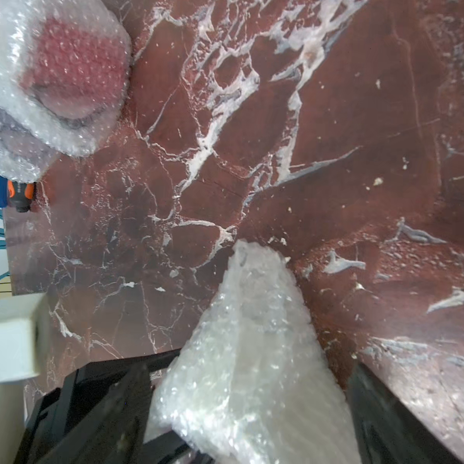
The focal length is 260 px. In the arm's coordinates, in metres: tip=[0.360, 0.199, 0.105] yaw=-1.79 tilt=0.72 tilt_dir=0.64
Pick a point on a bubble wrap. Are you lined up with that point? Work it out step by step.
Bubble wrap: at (34, 91)
Going straight down, the gripper lands at: (290, 340)
Offset right in the image ≈ -0.208 m
Offset up in the image ≈ 0.149 m
Image right, in the arm's axes = (cos(yaw), sin(yaw)) = (cos(-1.79), sin(-1.79)) = (-0.217, -0.976)
Image up, in the arm's axes = (-sin(yaw), cos(yaw)) = (0.976, -0.217)
Move = offset right · image right + offset up · image up = -0.208 · (-0.217, -0.976) + 0.149 · (0.976, -0.217) = (0.191, 0.171) m
Goal = tip + move = (0.360, 0.199) + (0.191, 0.171) = (0.551, 0.370) m
Distance to move = √(0.191² + 0.171²) = 0.256 m
Lined up (within 0.02 m)? 0.256 ≥ 0.02, so no
